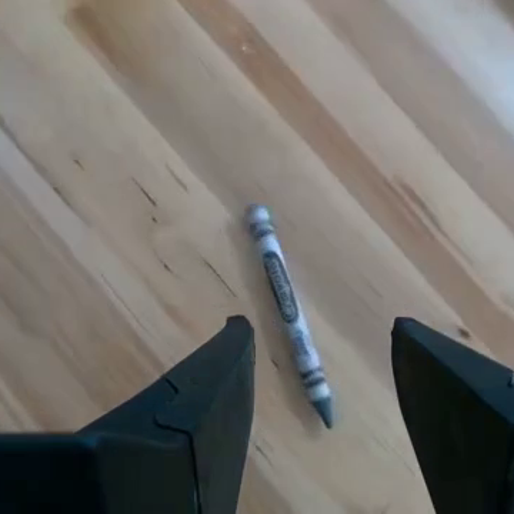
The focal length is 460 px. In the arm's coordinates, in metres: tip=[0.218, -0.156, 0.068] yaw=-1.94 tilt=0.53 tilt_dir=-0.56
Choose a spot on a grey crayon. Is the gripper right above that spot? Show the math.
Grey crayon: pixel (289, 310)
Spot straight below the gripper: (293, 335)
Offset right in the image ~ -0.002 m
Offset up in the image ~ 0.010 m
Image right, in the arm's axes = (cos(yaw), sin(yaw)) = (cos(-1.94), sin(-1.94)) = (-0.361, -0.933)
Image up, in the arm's axes = (-sin(yaw), cos(yaw)) = (0.933, -0.361)
Move = offset right * image right + offset up * image up = -0.002 * (-0.361, -0.933) + 0.010 * (0.933, -0.361) = (0.010, -0.002) m
Goal = tip + move = (0.218, -0.156) + (0.010, -0.002) = (0.228, -0.158) m
Length of the move = sqrt(0.010**2 + (-0.002)**2) = 0.010 m
Lined up (within 0.02 m)? 0.010 < 0.02, so yes
